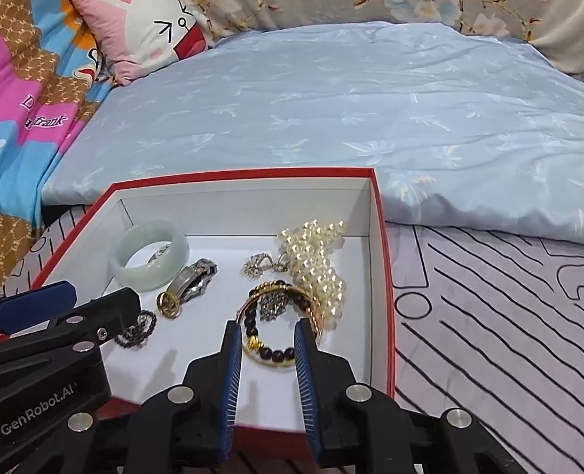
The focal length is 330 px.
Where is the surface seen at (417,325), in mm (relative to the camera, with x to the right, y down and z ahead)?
(84, 57, 203)

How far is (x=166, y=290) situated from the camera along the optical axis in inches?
8.98

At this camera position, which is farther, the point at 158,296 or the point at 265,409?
the point at 158,296

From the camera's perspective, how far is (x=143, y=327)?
0.22 metres

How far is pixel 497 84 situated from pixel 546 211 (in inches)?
15.99

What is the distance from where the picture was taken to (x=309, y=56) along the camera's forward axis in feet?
2.11

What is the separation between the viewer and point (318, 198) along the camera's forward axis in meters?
0.25

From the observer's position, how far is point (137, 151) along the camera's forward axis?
371mm

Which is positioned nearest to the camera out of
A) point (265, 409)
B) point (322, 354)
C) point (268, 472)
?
point (322, 354)

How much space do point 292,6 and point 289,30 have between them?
0.09 meters

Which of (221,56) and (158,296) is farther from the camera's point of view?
(221,56)

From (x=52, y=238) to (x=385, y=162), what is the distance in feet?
1.25

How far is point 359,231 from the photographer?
26.6cm

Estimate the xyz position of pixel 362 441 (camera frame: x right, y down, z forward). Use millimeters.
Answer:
(17, 45, 63)

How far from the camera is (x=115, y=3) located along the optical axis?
600mm

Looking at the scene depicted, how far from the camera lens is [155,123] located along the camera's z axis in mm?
434

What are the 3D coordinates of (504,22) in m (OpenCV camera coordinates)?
(0.635, -0.630, 0.665)

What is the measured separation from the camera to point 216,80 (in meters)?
0.56

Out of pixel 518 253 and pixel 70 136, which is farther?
pixel 70 136

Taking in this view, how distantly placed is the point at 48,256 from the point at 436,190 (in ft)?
1.32

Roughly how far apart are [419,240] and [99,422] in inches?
10.03

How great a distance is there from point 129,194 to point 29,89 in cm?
44.1

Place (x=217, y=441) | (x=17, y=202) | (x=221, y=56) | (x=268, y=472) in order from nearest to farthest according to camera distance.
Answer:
(x=217, y=441) → (x=268, y=472) → (x=17, y=202) → (x=221, y=56)
